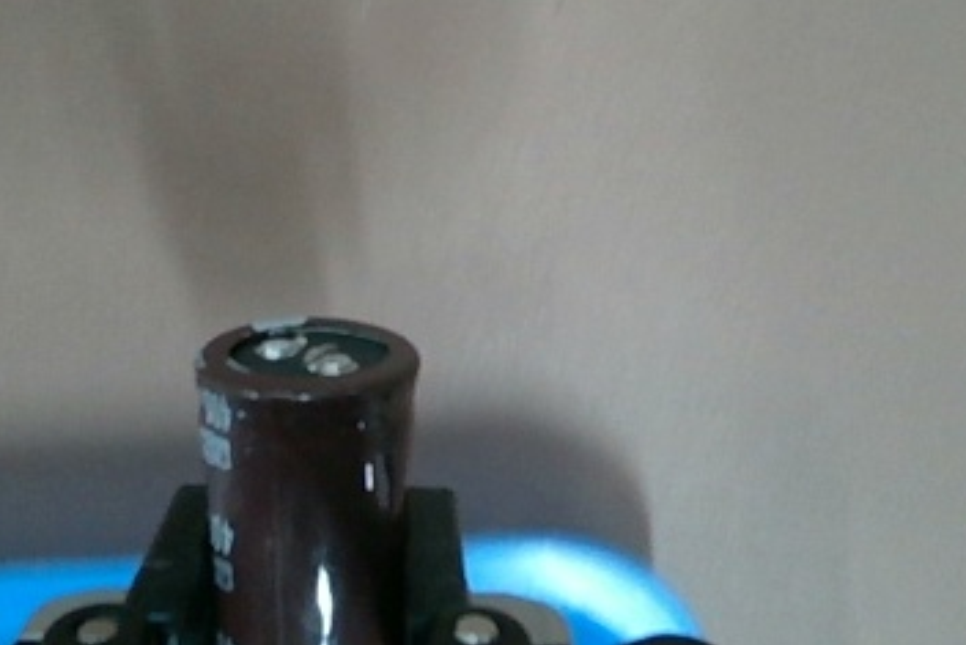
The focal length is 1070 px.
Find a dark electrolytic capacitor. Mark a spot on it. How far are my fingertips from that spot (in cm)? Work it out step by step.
Where the fingertips would meet: pixel (312, 586), depth ~ 16.4 cm
Dark electrolytic capacitor: pixel (305, 399), depth ~ 13.1 cm
Ahead = object depth - fingertip depth = 13.1 - 16.4 = -3.3 cm
Right of the fingertips ~ 0.1 cm
Down from the fingertips ~ -3.6 cm
Total distance = sqrt(ahead**2 + right**2 + down**2) = sqrt((-3.3)**2 + 0.1**2 + (-3.6)**2) = 4.9 cm
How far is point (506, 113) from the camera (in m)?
0.220
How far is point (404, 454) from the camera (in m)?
0.141
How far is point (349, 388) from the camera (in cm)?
13.3
